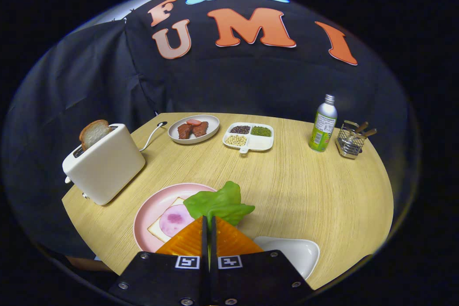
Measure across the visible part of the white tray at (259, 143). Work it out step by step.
Real size ≈ 15.7 cm
Edge pixels: (223, 136), (273, 140)
Size in pixels = √((273 - 223)² + (140 - 136)²) = 50 px
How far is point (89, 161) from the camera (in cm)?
24.3
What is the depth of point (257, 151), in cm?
39.0
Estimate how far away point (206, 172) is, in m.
0.365
